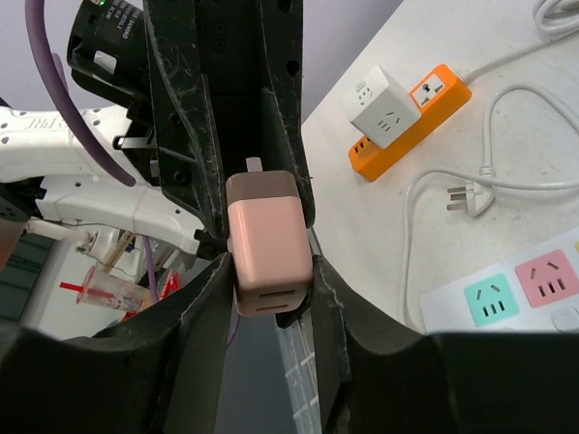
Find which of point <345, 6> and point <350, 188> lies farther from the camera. Point <345, 6>
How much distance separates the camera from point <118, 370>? 4.7 centimeters
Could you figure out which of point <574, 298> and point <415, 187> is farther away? Point <415, 187>
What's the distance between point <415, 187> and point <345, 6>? 40.8 centimeters
